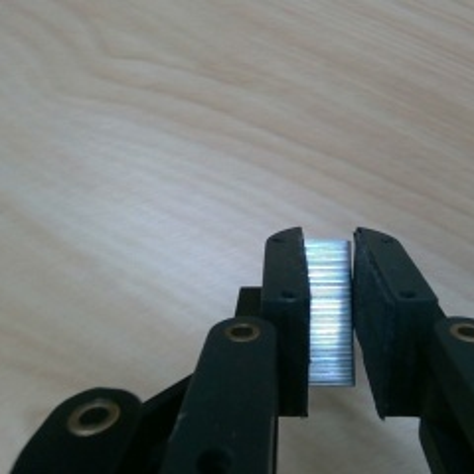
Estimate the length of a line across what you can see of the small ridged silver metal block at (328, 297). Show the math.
Physical span ≈ 3.4 cm
Edges: (327, 239), (330, 385)
Span in the image = √((330 − 327)² + (385 − 239)²) = 146 px
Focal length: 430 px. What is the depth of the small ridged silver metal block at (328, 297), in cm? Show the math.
Distance = focal length × physical span / span in the image = 430 × 3.4 / 146 = 10.0 cm
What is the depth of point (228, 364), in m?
0.063
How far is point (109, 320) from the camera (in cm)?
13.5
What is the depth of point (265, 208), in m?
0.147
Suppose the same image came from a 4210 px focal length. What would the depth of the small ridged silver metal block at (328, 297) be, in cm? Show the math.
Distance = focal length × physical span / span in the image = 4210 × 3.4 / 146 = 98.0 cm
